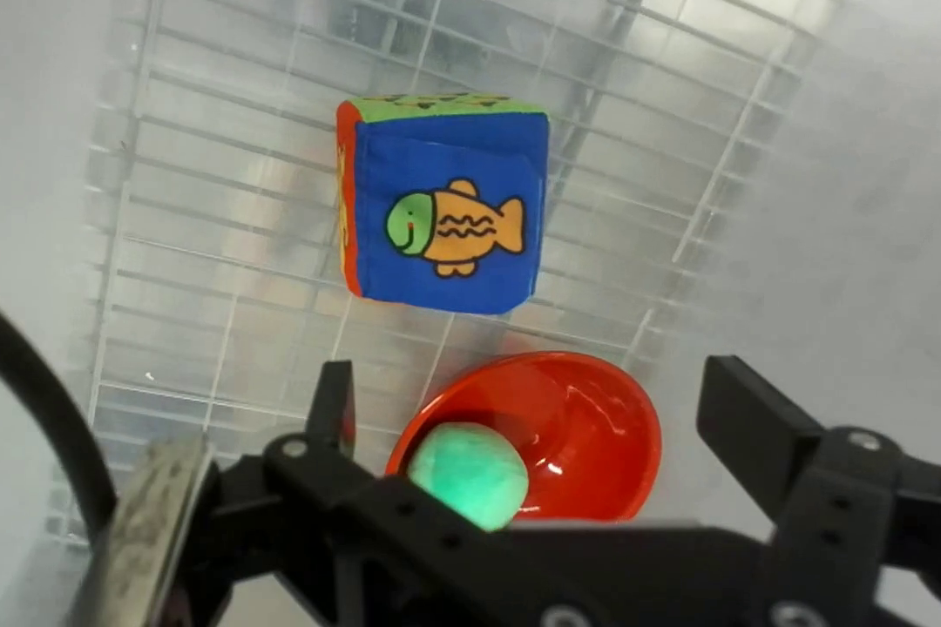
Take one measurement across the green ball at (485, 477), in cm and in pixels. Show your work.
Actual span ≈ 7.0 cm
Edge pixels: (425, 437), (522, 502)
Span in the image = sqrt((522 - 425)^2 + (502 - 437)^2) = 117 px
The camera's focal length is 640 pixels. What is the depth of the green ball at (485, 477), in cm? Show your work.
Depth = focal length * actual span / span in the image = 640 * 7.0 / 117 = 38.3 cm
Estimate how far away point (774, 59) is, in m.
0.344
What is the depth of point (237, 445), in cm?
38.3
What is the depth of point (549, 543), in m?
0.092
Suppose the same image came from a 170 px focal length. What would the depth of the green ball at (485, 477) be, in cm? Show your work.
Depth = focal length * actual span / span in the image = 170 * 7.0 / 117 = 10.2 cm
